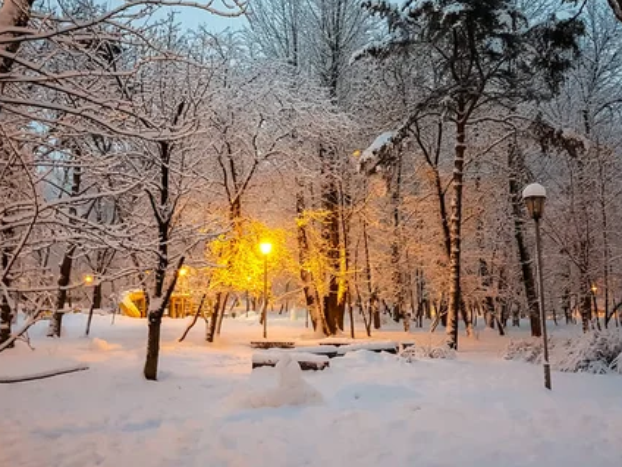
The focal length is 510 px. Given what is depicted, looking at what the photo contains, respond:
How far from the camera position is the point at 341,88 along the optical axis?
728 inches

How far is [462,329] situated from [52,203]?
82.0 ft

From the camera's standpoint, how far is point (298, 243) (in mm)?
18625

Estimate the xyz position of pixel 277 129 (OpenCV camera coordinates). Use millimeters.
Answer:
(-1066, -3340, 16333)

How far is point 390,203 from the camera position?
21.4 m

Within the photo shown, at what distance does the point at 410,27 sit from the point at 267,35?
8096 mm

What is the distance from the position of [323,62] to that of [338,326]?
985 cm

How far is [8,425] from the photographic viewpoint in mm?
5626

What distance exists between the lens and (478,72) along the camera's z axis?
39.6ft

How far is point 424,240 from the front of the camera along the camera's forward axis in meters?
20.8

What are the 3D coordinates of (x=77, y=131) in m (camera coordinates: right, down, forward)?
(-1.90, -0.83, 4.09)

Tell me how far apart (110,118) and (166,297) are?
15.9ft

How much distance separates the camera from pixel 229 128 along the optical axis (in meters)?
15.3

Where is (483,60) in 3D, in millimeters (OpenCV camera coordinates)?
(4274, -4284, 12581)

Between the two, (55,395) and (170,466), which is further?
(55,395)

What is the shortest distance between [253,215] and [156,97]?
817 centimetres

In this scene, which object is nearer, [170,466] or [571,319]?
[170,466]

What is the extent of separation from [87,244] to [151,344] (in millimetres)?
4212

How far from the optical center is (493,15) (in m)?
11.6

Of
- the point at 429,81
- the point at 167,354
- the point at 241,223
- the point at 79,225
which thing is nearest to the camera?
the point at 79,225

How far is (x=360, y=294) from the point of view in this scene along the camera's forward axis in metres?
21.8

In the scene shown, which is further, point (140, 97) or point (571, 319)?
point (571, 319)

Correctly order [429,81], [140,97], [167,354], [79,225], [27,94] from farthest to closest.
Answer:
[429,81] → [167,354] → [140,97] → [27,94] → [79,225]
